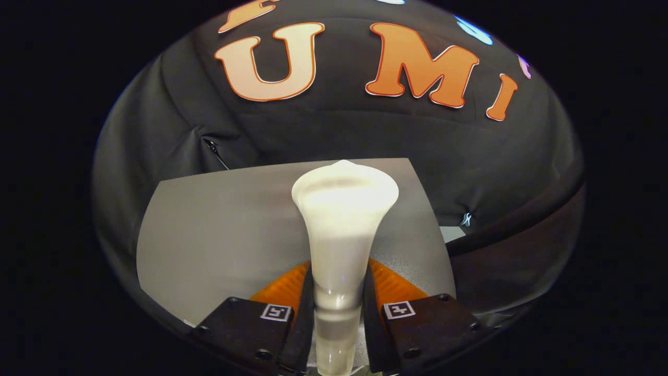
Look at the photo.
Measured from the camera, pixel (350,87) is 0.446 meters away.
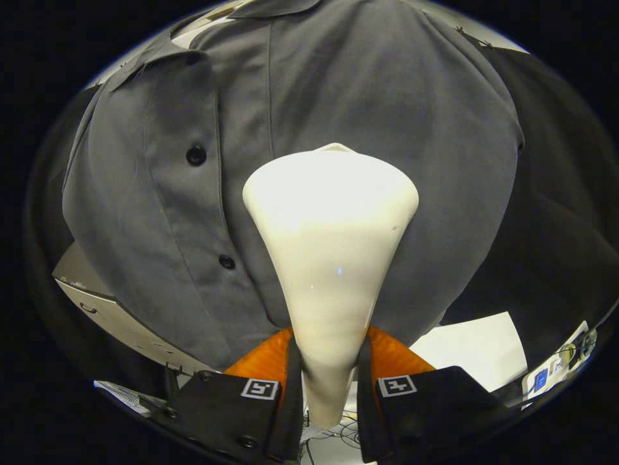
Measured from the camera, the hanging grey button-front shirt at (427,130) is 0.100 meters away.
